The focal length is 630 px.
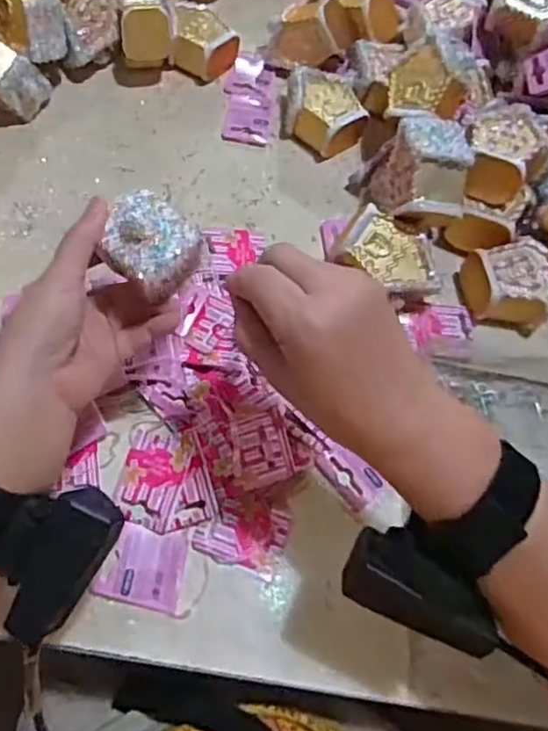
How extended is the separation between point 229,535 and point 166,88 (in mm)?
420

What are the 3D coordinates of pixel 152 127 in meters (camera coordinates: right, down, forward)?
(-0.120, -0.234, 0.578)

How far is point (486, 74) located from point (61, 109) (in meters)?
0.404

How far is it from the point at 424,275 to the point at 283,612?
0.858ft

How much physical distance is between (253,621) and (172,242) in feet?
0.844

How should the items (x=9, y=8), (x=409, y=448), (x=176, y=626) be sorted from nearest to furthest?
(x=409, y=448) → (x=176, y=626) → (x=9, y=8)

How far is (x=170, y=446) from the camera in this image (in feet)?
1.552

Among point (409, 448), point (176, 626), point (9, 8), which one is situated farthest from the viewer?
point (9, 8)

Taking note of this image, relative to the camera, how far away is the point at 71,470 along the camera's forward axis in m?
0.463

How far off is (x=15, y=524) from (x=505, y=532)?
23.2 centimetres

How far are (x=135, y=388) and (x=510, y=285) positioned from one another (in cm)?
30.0

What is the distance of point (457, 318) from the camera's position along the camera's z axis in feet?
1.814

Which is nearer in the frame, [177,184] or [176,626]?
[176,626]

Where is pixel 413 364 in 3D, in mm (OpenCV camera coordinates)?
(65, -5, 333)

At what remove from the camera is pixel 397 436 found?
1.085 feet

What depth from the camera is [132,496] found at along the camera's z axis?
0.462 metres

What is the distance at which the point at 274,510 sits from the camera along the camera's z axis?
1.581ft

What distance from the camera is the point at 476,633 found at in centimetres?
35.7

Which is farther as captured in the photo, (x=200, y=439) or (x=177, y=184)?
(x=177, y=184)

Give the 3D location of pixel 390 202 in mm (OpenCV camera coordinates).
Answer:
(93, -139, 527)

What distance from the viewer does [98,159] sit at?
1.831ft

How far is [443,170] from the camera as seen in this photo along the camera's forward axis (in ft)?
1.565
